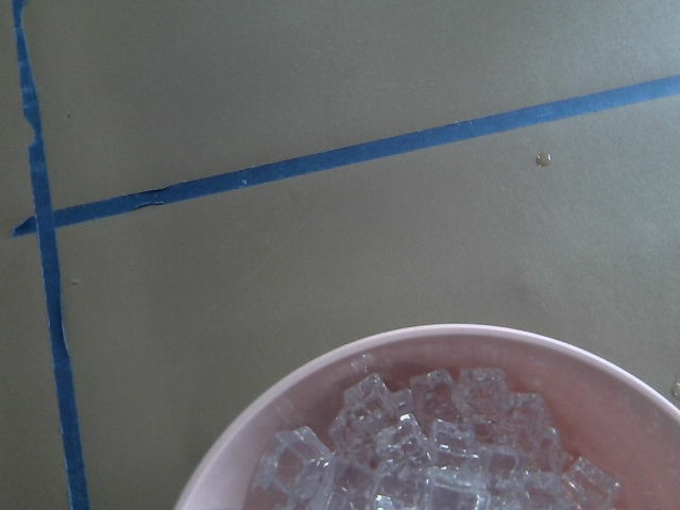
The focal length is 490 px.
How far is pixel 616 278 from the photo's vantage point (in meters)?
0.259

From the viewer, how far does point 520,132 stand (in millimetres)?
270

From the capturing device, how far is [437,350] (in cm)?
19.5

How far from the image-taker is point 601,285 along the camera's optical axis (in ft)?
0.849

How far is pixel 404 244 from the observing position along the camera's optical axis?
26.6 cm

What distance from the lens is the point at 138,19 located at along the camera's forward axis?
288 mm

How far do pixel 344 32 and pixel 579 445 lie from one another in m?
0.243

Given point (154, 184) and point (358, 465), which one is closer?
point (358, 465)

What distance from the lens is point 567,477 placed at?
21.2 cm

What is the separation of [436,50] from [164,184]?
0.171 metres

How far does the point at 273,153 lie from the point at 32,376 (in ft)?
0.587

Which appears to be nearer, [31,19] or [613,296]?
[613,296]

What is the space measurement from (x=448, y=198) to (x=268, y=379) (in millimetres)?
138

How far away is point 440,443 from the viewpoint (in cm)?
21.4

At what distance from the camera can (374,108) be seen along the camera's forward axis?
27.5 cm

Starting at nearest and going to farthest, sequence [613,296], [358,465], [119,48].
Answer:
[358,465] < [613,296] < [119,48]

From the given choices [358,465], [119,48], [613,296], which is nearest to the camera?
[358,465]

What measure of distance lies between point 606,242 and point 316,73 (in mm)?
184

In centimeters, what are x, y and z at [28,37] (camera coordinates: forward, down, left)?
(29.0, -12.8, 18.6)

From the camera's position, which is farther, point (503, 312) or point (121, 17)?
point (121, 17)

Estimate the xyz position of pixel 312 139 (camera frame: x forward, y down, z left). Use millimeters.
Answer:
(275, -64, 16)

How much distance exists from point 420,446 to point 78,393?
183mm

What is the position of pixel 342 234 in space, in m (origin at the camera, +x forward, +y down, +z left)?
(0.268, -0.010, -0.001)
